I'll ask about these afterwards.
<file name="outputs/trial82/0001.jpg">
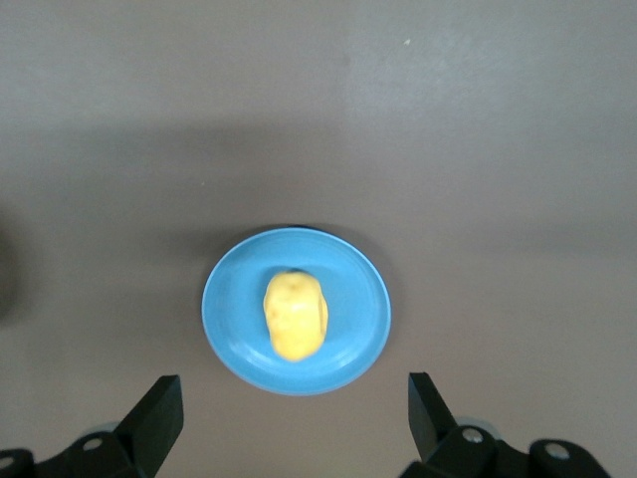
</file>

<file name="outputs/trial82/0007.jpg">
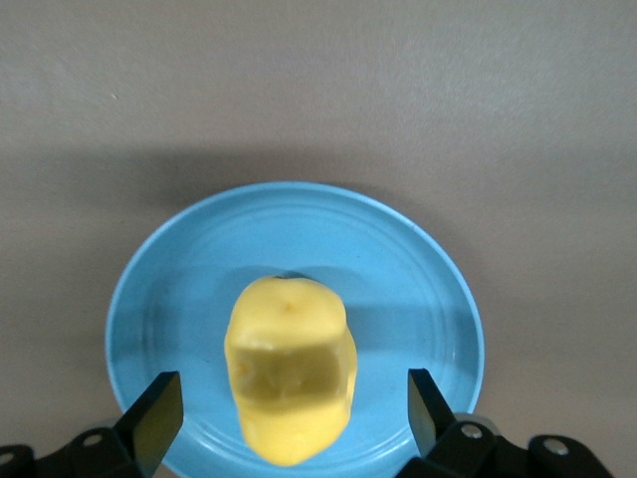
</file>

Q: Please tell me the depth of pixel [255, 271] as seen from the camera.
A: roughly 21.6cm
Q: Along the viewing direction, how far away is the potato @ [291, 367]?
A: roughly 17.9cm
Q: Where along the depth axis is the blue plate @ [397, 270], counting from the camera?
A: roughly 21.0cm
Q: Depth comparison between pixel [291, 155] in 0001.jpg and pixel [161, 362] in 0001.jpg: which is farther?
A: pixel [161, 362] in 0001.jpg
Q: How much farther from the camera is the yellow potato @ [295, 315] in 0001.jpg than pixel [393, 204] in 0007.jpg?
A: 17.0cm
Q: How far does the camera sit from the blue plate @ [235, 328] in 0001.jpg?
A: roughly 43.8cm
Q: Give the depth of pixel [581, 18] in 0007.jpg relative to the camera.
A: roughly 18.3cm
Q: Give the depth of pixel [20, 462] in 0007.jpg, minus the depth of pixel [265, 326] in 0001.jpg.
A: -34.2cm
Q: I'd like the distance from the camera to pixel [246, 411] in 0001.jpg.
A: roughly 49.1cm
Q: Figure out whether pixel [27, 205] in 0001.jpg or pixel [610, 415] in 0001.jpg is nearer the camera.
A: pixel [27, 205] in 0001.jpg
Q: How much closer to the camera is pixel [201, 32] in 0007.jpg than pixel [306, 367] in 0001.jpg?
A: 25.9cm
